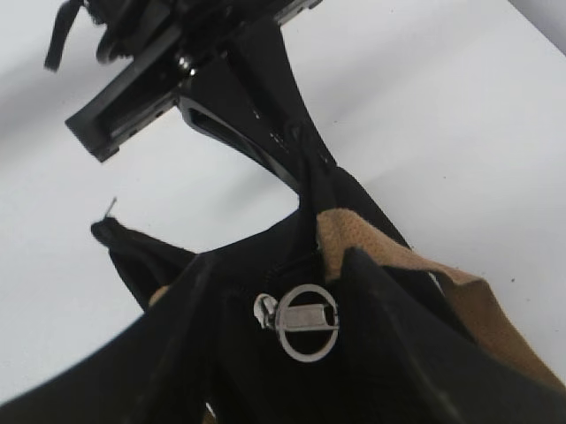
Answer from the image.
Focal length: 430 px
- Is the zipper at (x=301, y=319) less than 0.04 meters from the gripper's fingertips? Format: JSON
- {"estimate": true}
